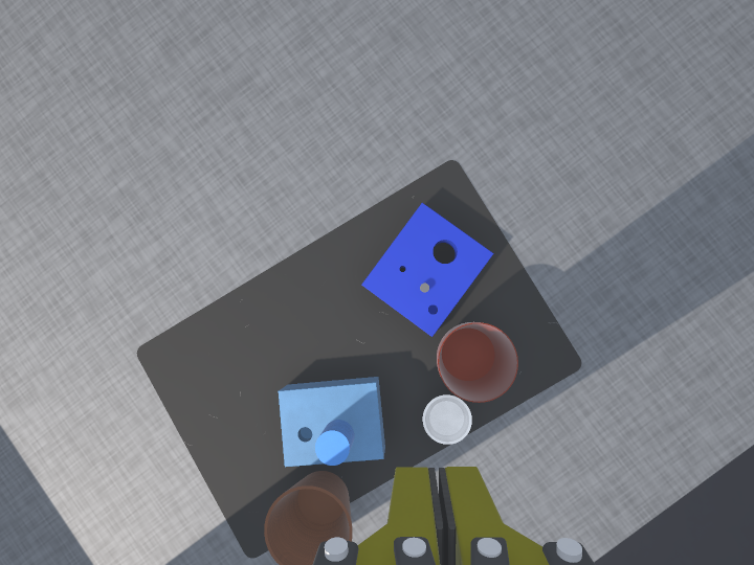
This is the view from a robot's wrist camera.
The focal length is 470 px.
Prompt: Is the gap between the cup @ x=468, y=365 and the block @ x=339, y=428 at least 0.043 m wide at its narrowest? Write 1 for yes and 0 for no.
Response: 1

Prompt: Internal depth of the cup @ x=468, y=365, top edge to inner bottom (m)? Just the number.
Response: 0.073

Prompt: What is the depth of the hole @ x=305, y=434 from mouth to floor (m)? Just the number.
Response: 0.012

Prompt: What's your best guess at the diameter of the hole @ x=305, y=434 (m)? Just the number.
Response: 0.016

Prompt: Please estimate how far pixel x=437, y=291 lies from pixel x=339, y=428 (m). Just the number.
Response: 0.177

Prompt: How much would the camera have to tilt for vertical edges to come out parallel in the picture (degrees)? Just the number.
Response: 86

